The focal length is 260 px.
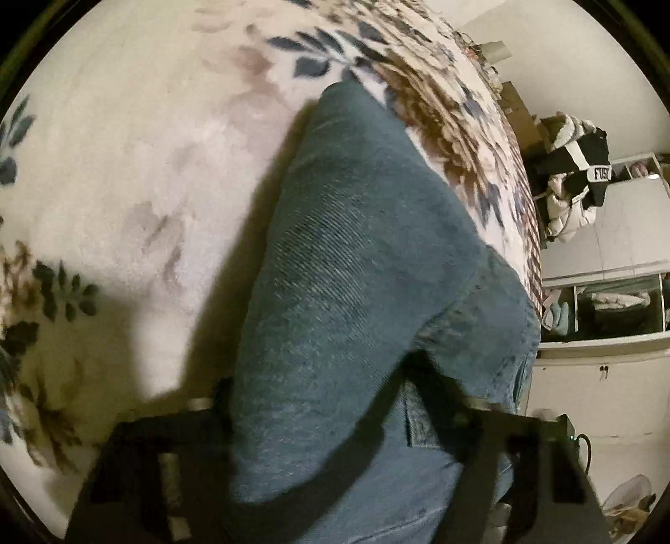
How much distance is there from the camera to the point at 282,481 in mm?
62

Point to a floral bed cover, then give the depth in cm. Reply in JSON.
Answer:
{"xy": [138, 168], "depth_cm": 6.0}

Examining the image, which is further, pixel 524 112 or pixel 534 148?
pixel 534 148

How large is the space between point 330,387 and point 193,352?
0.152ft

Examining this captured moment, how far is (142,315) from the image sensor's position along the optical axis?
0.07 meters

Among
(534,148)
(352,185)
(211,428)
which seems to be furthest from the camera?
(534,148)

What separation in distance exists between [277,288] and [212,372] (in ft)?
0.13

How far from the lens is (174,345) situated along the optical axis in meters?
0.07

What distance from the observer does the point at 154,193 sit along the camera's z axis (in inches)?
2.55

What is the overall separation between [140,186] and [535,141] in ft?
6.57

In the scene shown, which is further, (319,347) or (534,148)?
(534,148)

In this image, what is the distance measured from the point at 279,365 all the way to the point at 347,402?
0.087ft

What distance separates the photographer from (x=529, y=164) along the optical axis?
1.21 meters

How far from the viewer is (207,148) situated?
0.07m

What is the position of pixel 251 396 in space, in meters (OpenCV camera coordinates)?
(-0.024, 0.033, 0.067)

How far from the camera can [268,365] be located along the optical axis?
6.9 centimetres

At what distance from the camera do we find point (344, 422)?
76 millimetres

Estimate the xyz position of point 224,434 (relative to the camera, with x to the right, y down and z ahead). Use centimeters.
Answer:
(-3.3, 4.4, 6.1)
